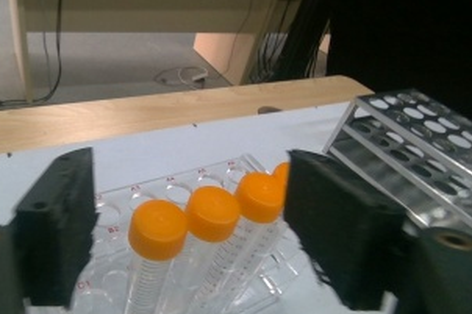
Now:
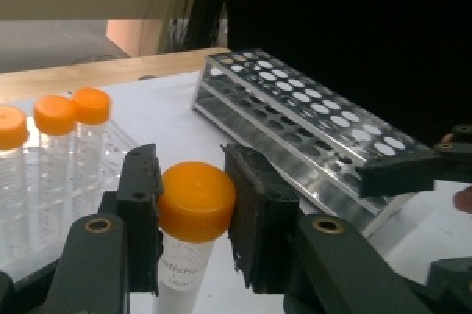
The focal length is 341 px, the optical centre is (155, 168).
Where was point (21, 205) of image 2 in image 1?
[197, 288]
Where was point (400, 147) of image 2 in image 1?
out of view
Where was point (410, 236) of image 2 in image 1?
out of view
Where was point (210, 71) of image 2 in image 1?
[354, 113]
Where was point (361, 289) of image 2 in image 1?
on the gripper
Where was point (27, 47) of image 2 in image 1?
[117, 56]
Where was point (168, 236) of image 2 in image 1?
out of view
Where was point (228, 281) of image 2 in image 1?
out of view
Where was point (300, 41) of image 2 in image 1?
[422, 66]
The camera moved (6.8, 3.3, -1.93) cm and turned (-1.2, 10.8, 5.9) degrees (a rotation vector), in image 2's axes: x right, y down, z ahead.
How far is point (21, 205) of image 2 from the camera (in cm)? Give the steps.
In image 1: (197, 288)
Lens distortion: small
Without the rotation = (197, 288) rotated by (1.2, -10.8, -5.9) degrees = (144, 277)
Disparity in x = 144 - 21 = 123 px
Pixels from centre = 144 - 155 = -11 px
Depth = (focal length * move right - pixels from centre * move ahead) / disparity = (341 * 6.8 - (-11) * (-1.93)) / 123 = (2318.8 - 21.23) / 123 = 2297.57 / 123 = 18.7 cm
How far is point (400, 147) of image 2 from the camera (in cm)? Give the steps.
In image 1: out of view, so can't triangulate
Depth ≈ 31.3 cm
